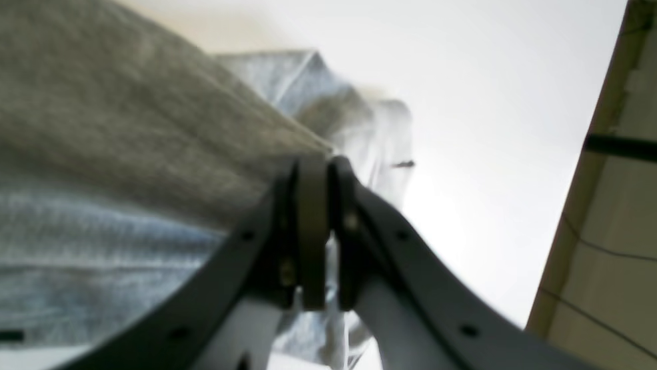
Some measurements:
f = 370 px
Distance from camera to the point at (x=628, y=117) minus distance to the point at (x=306, y=362): what is it? Tell me briefly.
=> My estimate is 1047 millimetres.
how far away is the point at (x=430, y=361) from the camera in this shot
Tell me briefly.
=> The point at (x=430, y=361) sits about 60 millimetres away.
Depth of the point at (x=554, y=163) from the viewer? Tell me briefly.
=> 254 millimetres from the camera.
Is it more than 340 millimetres from the camera to the point at (x=550, y=23)?
=> No.
